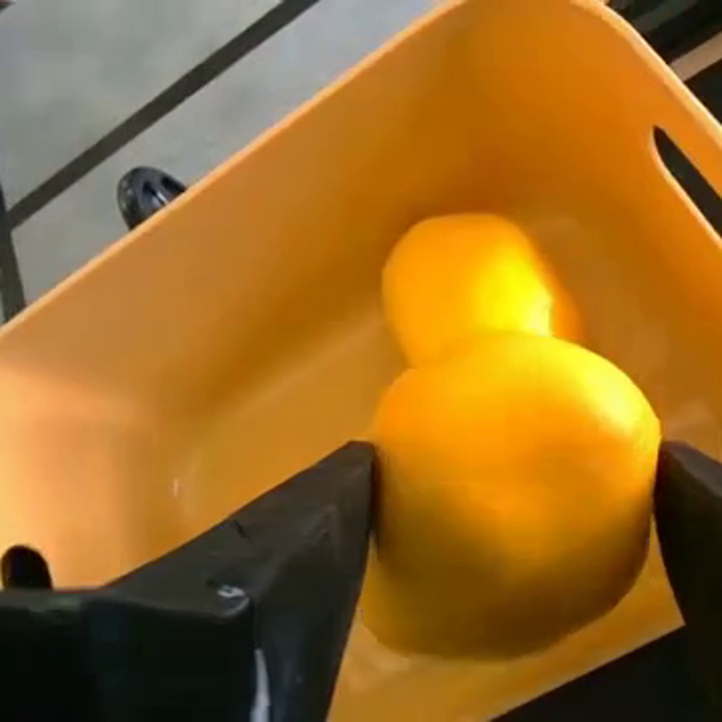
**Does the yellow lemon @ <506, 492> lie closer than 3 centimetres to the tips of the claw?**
Yes.

